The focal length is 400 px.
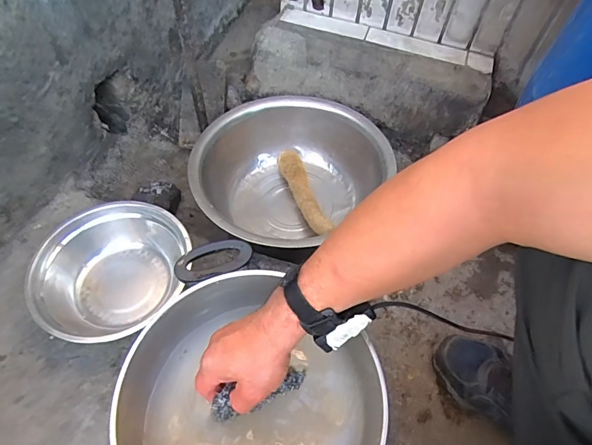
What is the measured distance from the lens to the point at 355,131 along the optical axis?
94.1 cm

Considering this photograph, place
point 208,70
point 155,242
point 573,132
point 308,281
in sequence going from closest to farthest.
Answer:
point 573,132 < point 308,281 < point 155,242 < point 208,70

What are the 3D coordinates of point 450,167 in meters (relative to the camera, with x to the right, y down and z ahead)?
(0.108, -0.038, 0.282)

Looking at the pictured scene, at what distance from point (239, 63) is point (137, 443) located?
102.7 cm

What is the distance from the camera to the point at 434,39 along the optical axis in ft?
3.203

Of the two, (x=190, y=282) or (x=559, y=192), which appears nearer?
(x=559, y=192)

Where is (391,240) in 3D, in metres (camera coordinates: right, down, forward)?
(0.074, 0.014, 0.309)

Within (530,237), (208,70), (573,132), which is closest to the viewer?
(573,132)

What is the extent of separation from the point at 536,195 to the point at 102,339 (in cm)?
57.0

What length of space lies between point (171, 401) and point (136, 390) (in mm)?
44

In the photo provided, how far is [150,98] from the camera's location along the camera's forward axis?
100.9cm

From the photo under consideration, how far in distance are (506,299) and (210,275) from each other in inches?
20.89

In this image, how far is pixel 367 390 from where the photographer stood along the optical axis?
0.524 m

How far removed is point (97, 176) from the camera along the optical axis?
898mm

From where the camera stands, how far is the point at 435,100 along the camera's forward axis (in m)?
0.891

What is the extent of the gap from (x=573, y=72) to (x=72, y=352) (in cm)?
83.5

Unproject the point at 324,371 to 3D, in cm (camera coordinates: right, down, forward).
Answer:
(3.7, 19.5, 52.7)

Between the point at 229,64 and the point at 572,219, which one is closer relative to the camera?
the point at 572,219

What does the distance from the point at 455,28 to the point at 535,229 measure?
0.855 metres

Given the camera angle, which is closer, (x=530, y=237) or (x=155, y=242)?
(x=530, y=237)

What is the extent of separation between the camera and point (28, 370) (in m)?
0.621

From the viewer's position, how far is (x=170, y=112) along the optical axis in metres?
1.090

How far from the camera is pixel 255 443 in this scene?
19.12 inches
